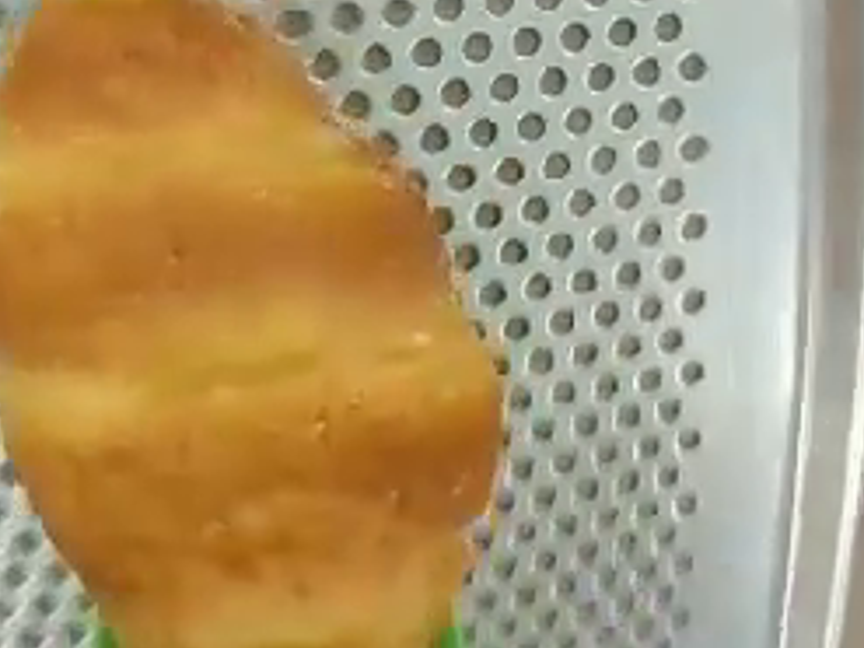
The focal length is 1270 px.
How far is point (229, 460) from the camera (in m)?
0.11
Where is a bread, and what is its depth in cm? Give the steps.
Position in the image: (239, 373)
Endpoints: (65, 555), (497, 424)
Size in the image = √((497 - 65)² + (555 - 424)²) = 451 px
True size ≈ 4.2 cm
Depth = focal length × true size / size in the image = 1270 × 4.2 / 451 = 11.8 cm
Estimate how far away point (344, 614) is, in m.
0.11
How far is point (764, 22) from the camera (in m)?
0.20
